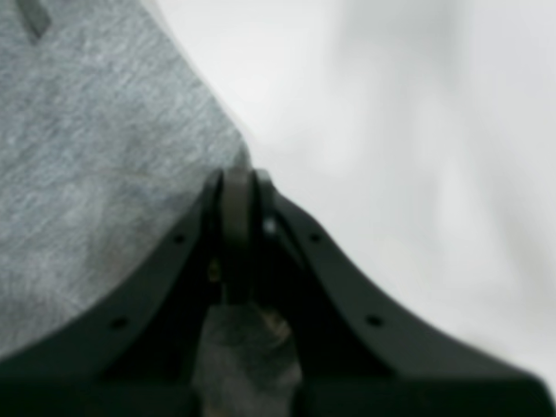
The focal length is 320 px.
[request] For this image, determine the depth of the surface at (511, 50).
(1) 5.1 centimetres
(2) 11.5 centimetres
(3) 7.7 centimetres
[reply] (2) 11.5 centimetres
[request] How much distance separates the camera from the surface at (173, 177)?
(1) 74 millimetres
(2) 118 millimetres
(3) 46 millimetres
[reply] (2) 118 millimetres
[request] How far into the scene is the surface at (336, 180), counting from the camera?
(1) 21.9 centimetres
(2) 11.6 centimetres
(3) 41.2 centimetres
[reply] (2) 11.6 centimetres
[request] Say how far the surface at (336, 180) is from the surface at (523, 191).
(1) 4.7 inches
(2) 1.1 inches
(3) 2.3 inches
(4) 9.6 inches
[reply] (3) 2.3 inches
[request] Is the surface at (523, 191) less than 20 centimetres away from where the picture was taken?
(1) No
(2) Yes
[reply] (2) Yes
